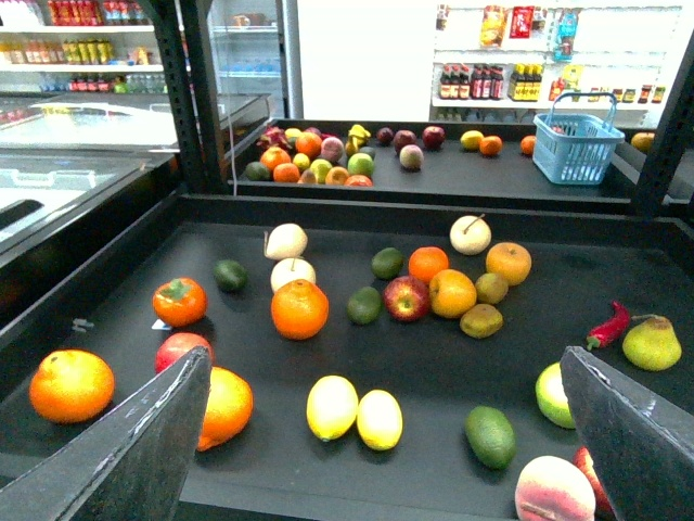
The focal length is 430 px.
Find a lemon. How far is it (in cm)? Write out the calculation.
Pixel: (380, 419)
Edge pixels: (379, 390), (379, 450)
Size in pixels = 450 - 390 = 60 px
Real size ≈ 7.7 cm
Depth = focal length * real size / size in pixels = 430 * 7.7 / 60 = 55.2 cm
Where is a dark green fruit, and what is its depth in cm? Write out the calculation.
Pixel: (490, 435)
Edge pixels: (471, 447), (512, 427)
Size in pixels = sqrt((512 - 471)^2 + (447 - 427)^2) = 46 px
Real size ≈ 5.5 cm
Depth = focal length * real size / size in pixels = 430 * 5.5 / 46 = 51.4 cm
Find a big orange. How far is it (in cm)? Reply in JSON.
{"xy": [300, 309], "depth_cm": 69.6}
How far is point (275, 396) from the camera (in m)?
0.623
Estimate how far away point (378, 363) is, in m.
0.679
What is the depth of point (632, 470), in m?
0.079
